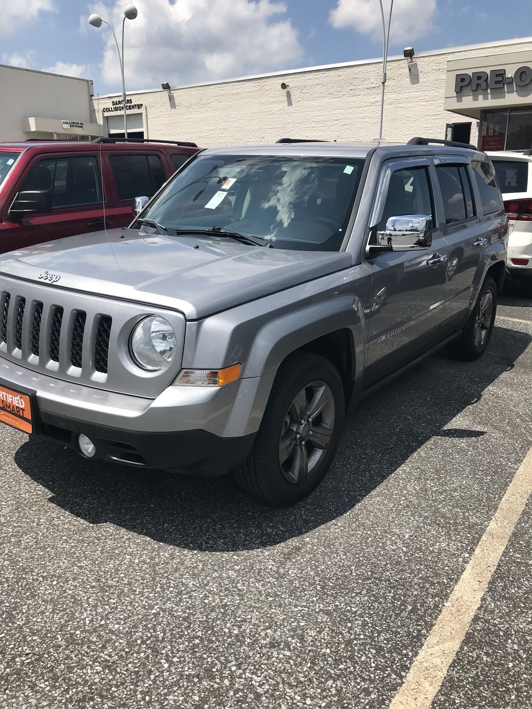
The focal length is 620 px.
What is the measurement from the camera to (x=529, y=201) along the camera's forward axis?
25.9 ft

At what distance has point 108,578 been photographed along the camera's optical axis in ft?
8.66

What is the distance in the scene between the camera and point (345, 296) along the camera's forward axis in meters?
3.30

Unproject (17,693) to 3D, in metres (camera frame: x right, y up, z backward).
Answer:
(-0.82, -1.12, -2.05)

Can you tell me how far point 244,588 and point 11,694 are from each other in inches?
37.3

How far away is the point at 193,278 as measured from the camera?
283 centimetres

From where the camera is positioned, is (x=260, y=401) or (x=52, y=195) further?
(x=52, y=195)

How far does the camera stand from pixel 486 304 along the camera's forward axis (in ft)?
19.2

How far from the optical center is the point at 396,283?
382 cm

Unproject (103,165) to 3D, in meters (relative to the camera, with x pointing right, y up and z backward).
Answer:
(-1.78, 2.08, -6.80)

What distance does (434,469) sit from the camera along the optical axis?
3.73 meters

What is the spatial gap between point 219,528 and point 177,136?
37.6 metres

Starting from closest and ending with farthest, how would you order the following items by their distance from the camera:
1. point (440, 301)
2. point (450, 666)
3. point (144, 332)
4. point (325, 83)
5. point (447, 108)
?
point (450, 666) → point (144, 332) → point (440, 301) → point (447, 108) → point (325, 83)

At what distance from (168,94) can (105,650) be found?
130ft

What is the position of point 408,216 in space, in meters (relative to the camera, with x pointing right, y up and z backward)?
(0.78, 0.76, -3.40)

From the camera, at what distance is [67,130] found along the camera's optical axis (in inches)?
1491

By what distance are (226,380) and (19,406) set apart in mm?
1033

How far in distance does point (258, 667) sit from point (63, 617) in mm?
791

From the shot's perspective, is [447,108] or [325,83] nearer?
[447,108]

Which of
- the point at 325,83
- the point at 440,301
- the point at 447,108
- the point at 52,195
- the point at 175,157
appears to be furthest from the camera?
the point at 325,83

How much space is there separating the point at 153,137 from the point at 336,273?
1452 inches

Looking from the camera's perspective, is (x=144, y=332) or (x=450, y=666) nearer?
(x=450, y=666)

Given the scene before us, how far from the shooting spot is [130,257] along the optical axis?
3.19 meters
